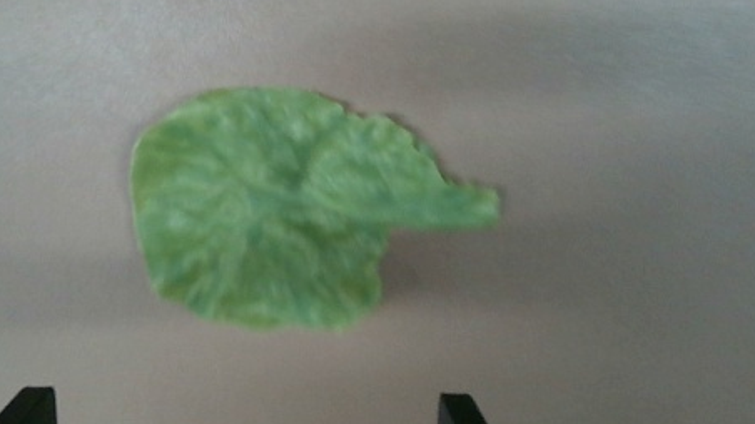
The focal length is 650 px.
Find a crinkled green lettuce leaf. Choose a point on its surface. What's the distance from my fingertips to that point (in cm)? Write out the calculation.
Where the fingertips would meet: pixel (248, 423), depth: about 16.4 cm
Crinkled green lettuce leaf: pixel (271, 192), depth: about 27.2 cm
Forward = object depth - fingertip depth = 27.2 - 16.4 = 10.8 cm
Right of the fingertips: about 0.3 cm
Down from the fingertips: about -5.6 cm
Straight-line distance = sqrt(forward^2 + right^2 + down^2) = sqrt(10.8^2 + 0.3^2 + (-5.6)^2) = 12.2 cm
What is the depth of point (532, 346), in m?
0.280
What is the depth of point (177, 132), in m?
0.268
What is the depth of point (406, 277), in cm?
27.8
